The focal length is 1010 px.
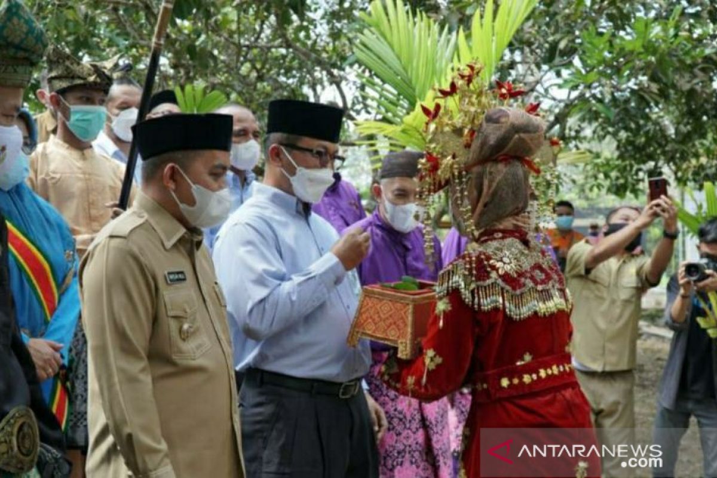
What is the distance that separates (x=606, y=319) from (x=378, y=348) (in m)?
2.98

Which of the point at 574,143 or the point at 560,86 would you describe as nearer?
the point at 560,86

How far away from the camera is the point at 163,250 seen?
3.06 metres

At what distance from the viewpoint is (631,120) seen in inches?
312

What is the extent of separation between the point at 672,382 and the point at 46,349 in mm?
4544

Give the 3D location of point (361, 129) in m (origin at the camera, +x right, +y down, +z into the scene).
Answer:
(0.01, -0.47, 4.35)

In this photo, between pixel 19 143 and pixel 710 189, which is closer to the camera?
pixel 19 143

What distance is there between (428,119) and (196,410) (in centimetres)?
151

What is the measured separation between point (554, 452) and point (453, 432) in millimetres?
2156

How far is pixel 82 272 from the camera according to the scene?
302 centimetres

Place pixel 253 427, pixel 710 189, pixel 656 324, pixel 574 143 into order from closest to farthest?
1. pixel 253 427
2. pixel 710 189
3. pixel 574 143
4. pixel 656 324

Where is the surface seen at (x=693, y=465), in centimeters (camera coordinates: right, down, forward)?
(277, 187, 836)

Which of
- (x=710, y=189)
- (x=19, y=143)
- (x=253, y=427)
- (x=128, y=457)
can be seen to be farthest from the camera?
(x=710, y=189)

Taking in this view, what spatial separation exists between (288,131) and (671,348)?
12.5ft

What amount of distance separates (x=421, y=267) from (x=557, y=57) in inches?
116

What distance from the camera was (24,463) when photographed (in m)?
2.75

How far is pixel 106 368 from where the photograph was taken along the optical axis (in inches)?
111

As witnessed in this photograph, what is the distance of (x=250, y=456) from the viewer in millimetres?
3887

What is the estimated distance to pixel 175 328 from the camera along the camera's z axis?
298cm

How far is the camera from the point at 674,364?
22.0ft

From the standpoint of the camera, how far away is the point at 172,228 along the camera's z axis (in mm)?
3119

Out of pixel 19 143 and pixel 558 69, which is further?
pixel 558 69

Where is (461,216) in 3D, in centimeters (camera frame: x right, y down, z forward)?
(38, -8, 371)
